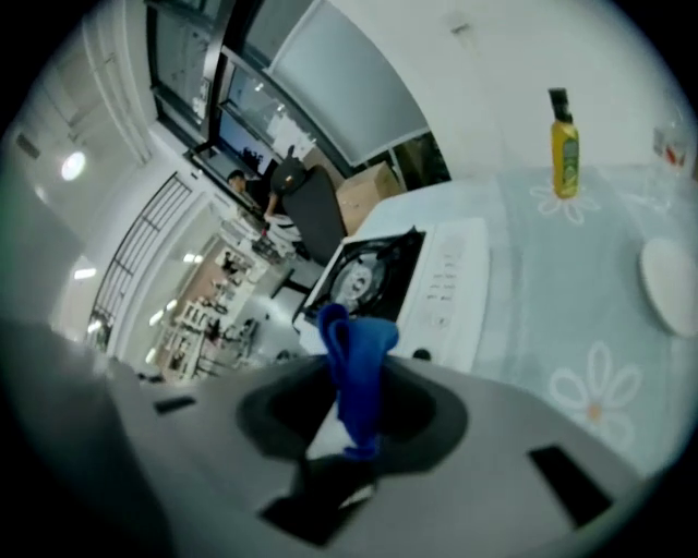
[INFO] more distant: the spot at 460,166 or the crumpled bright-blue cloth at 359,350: the spot at 460,166
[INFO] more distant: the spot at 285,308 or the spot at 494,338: the spot at 285,308
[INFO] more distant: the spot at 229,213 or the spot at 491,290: the spot at 229,213
